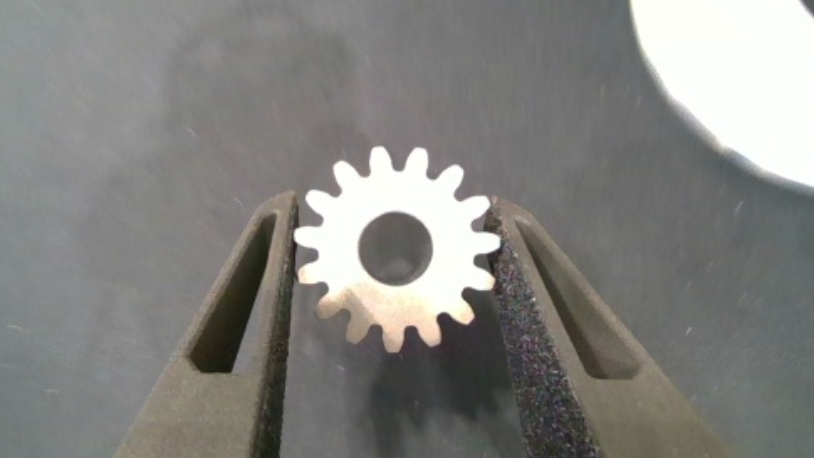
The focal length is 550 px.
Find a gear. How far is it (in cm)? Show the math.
Pixel: (396, 190)
Edge pixels: (320, 257), (497, 237)
Apparent size = sqrt((497 - 320)^2 + (257 - 237)^2) = 178 px
True size ≈ 3.6 cm
Distance from the camera = focal length * true size / apparent size = 550 * 3.6 / 178 = 11.1 cm
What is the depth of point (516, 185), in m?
0.18
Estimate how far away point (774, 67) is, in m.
0.17
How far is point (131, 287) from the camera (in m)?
0.18
